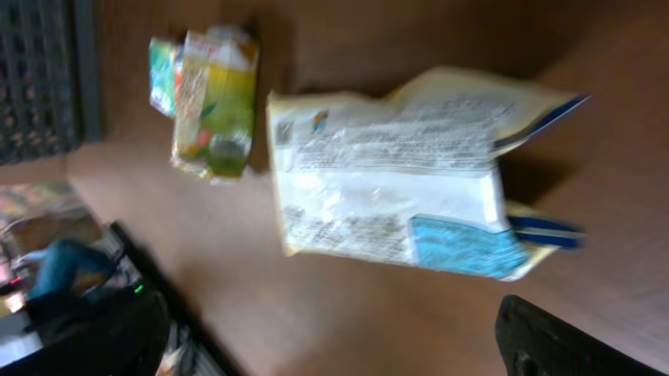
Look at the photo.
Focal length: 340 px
(1) If you want to line up with the snack bag at (216, 88), is it a left or a right move?
Solution: Left.
(2) Identify whether the end effector should move up or down in the wrist image to point at the snack bag at (216, 88).
Solution: Up.
(3) Which way should the end effector shift to line up with the packet at (389, 184), left or right?
Solution: Right.
(4) How far in the gripper's pointing direction does the packet at (389, 184) lie beyond the fingertips?
Solution: ~3.8 inches.
